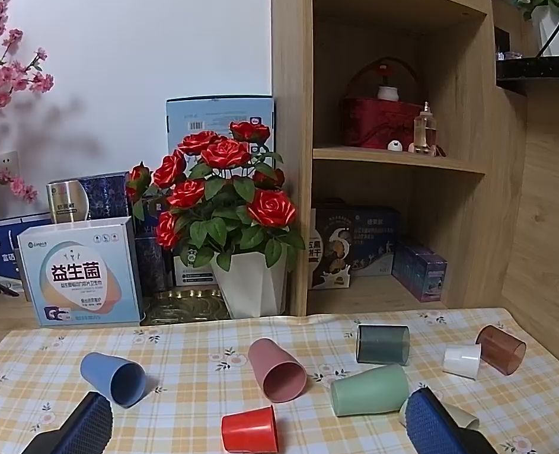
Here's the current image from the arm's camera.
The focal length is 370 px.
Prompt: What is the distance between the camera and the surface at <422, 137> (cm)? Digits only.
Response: 75.1

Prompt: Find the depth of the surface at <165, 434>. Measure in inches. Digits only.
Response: 16.4

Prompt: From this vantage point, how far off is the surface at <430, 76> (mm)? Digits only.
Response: 878

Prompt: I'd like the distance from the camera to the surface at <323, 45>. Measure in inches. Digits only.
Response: 35.4

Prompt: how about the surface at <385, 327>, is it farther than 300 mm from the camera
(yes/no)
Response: Yes

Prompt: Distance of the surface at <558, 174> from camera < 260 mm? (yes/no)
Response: No

